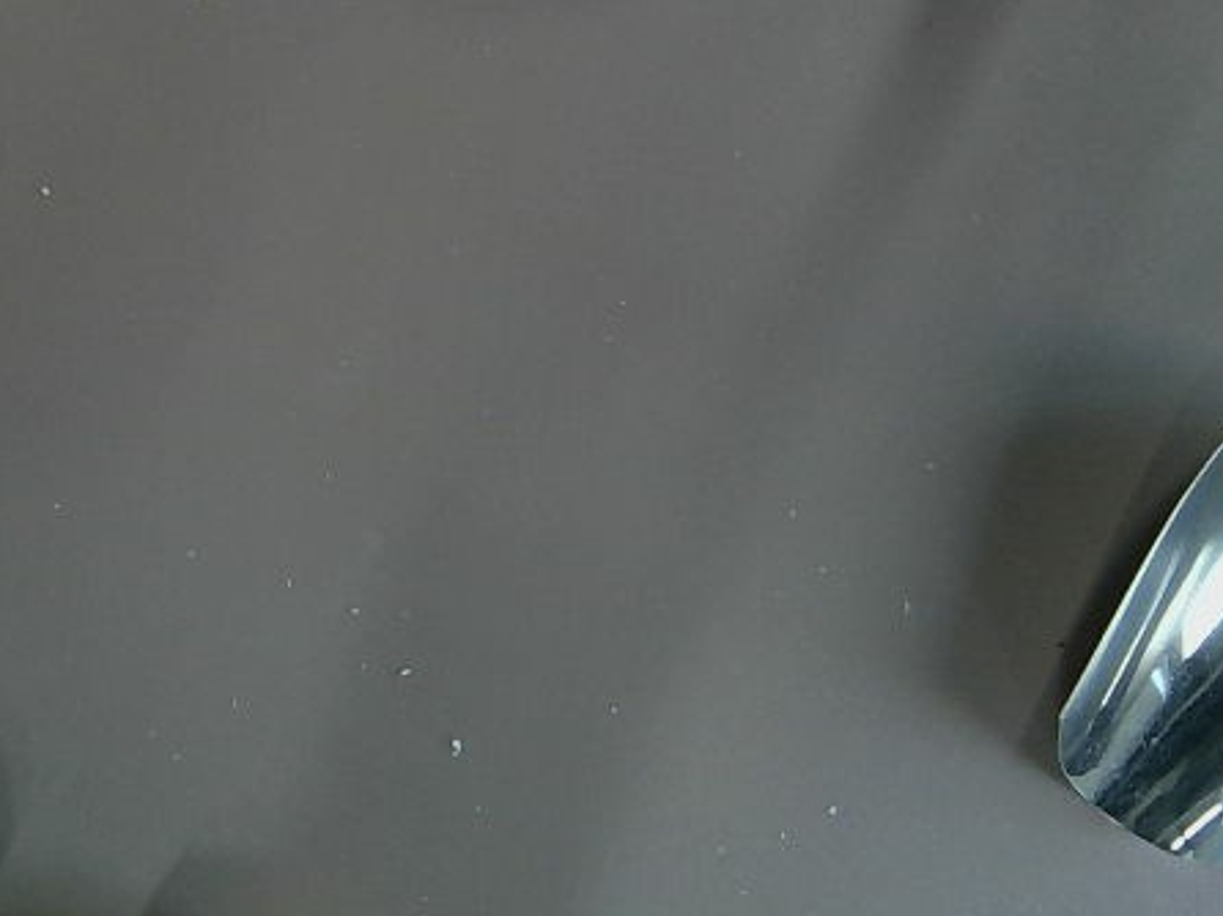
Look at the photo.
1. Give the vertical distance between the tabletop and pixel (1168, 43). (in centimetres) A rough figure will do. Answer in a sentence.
Its height is 0 centimetres.
